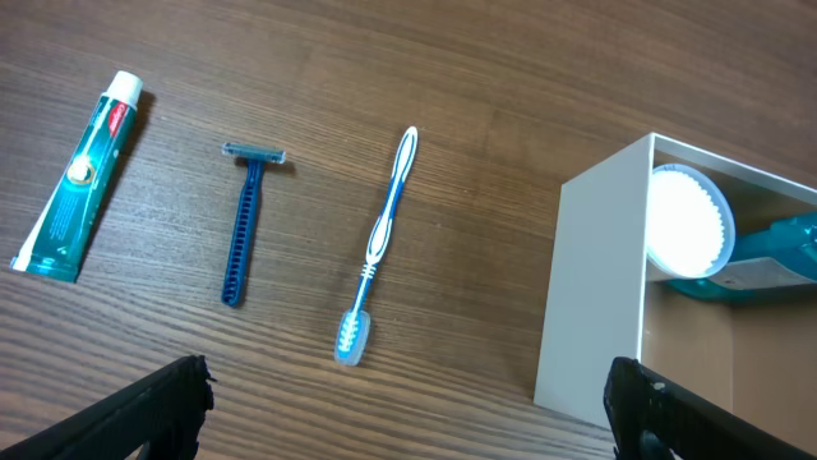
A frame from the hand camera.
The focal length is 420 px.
[request] Question for the scene: gripper goes 500 mm ahead in its facing direction — is the blue razor at (259,155) still beyond it?
A. Yes B. No
[reply] B.
[request] Question for the scene: gripper goes 300 mm ahead in its facing direction — is the white cap at (123,91) still beyond it?
A. Yes B. No
[reply] B.
[request] Question for the scene: gripper goes 80 mm ahead in its facing direction — is the toothpaste tube at (49,257) still beyond it?
A. No B. Yes
[reply] B.
[request] Question for the scene: gripper goes 90 mm ahead in its facing direction — is the toothbrush at (355,323) still beyond it?
A. Yes B. No
[reply] A.
[request] What lateral offset separates the white cap at (123,91) from the gripper's fingertips?
A. 194 mm right B. 194 mm left
[reply] B.
